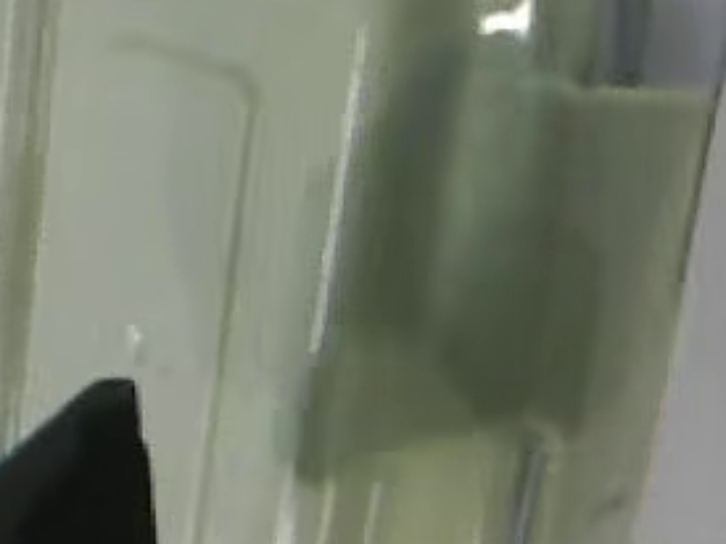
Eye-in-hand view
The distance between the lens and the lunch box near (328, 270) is 13.1 centimetres.
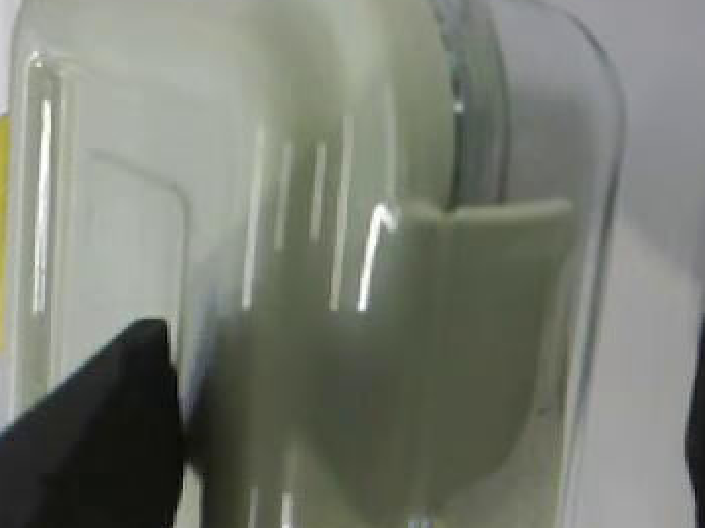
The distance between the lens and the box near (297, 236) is 10.2 centimetres.
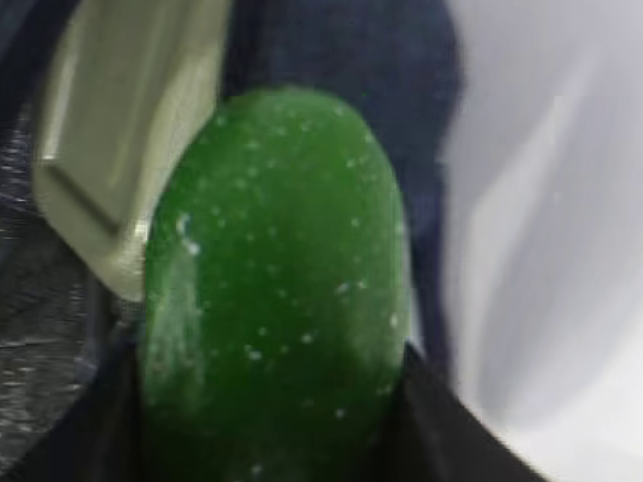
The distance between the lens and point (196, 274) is 8.7 centimetres.
